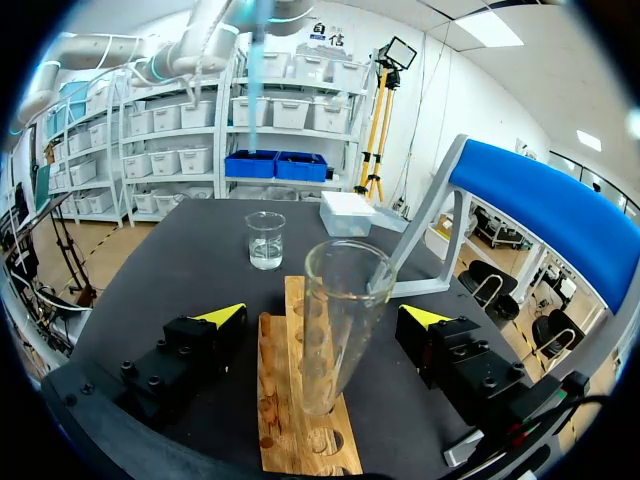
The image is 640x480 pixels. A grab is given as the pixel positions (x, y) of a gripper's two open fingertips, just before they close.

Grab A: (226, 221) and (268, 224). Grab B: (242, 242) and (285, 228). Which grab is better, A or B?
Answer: B

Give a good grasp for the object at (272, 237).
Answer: [[239, 236], [290, 235]]

